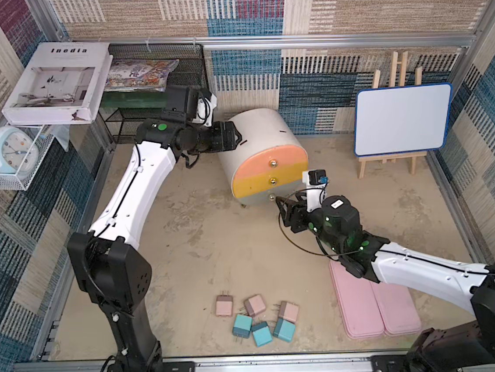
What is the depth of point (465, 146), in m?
1.056
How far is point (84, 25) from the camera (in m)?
0.925
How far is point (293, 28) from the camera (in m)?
0.952
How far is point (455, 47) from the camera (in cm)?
99.7
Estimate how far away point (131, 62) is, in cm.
95.9
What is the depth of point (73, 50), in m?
0.847
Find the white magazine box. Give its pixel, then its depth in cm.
(68, 80), 77.2 cm
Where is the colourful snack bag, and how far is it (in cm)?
(124, 75), 85.7 cm
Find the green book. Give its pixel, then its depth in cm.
(124, 99), 97.3 cm
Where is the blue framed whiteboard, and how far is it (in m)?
(388, 120), 1.030 m
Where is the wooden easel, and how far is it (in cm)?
(363, 160), 107.8 cm
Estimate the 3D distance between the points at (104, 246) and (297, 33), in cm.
77.2
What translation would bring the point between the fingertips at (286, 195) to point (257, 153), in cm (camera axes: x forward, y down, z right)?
1.7, -10.6, -7.3
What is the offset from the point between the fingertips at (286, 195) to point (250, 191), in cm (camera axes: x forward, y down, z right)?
10.3, -0.3, -9.3
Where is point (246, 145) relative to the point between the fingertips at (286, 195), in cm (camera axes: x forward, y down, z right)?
4.8, -13.0, -10.2
